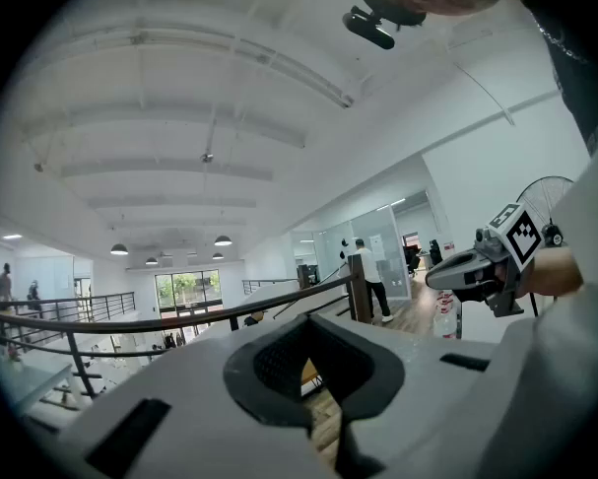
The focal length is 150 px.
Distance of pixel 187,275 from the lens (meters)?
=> 6.214 m
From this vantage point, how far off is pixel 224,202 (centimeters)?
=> 466.5 cm
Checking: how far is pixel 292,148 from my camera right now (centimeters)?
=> 308.4 cm
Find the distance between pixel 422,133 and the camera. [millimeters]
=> 1125 mm
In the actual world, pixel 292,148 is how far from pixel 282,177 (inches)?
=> 31.4 in
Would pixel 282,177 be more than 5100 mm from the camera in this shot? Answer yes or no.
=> no
